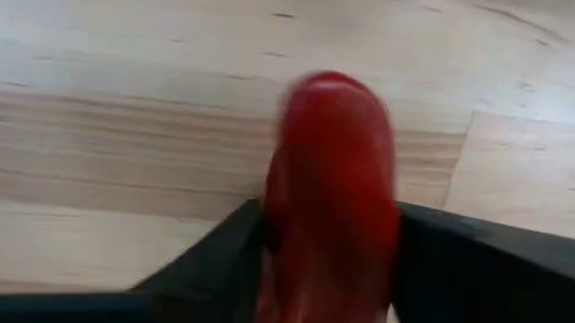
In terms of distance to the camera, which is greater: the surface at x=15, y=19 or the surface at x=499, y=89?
the surface at x=499, y=89
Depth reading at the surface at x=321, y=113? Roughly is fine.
80 mm
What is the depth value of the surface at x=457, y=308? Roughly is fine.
64 mm
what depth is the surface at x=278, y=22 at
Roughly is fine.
97 mm
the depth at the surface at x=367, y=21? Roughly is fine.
100 mm
